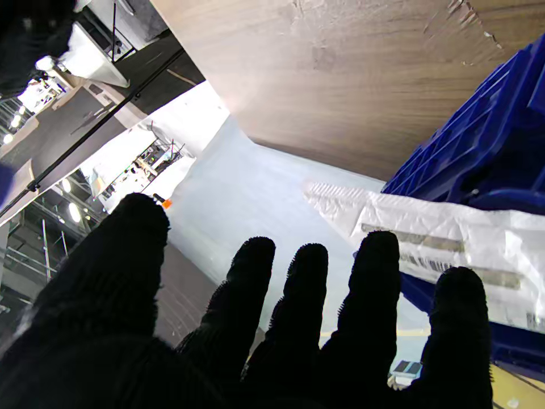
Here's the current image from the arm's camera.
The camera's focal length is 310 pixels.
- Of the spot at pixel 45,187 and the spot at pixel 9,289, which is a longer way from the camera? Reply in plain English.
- Given the spot at pixel 45,187 and the spot at pixel 9,289, the farther one from the lens is the spot at pixel 9,289.
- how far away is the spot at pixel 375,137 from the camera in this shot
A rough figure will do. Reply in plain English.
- Measured from the camera, the spot at pixel 375,137 is 42cm away.
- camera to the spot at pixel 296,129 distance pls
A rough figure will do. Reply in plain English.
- Looking through the camera, the spot at pixel 296,129 is about 57cm away.
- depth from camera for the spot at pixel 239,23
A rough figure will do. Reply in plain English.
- From the lens, the spot at pixel 239,23 is about 46cm away.
